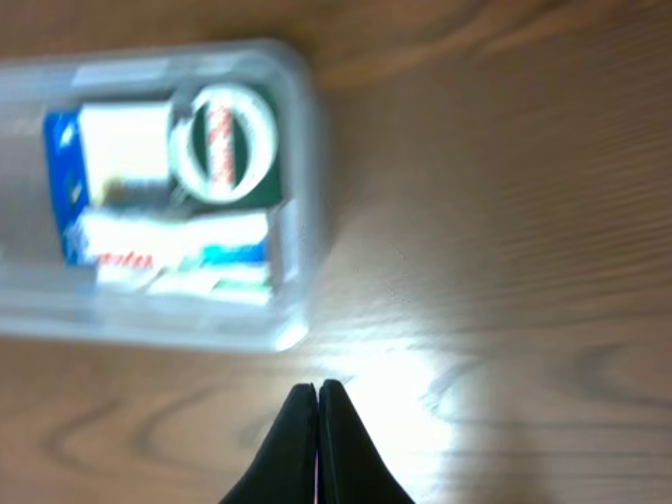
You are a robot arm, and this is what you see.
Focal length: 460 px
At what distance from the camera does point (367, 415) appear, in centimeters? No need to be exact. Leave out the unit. 32
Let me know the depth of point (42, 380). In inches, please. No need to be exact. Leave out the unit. 15
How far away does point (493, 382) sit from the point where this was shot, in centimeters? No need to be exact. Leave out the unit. 29
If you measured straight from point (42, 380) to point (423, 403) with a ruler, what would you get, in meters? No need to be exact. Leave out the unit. 0.32
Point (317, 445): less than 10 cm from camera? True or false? true
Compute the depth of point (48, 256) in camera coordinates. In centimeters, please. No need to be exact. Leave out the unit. 34
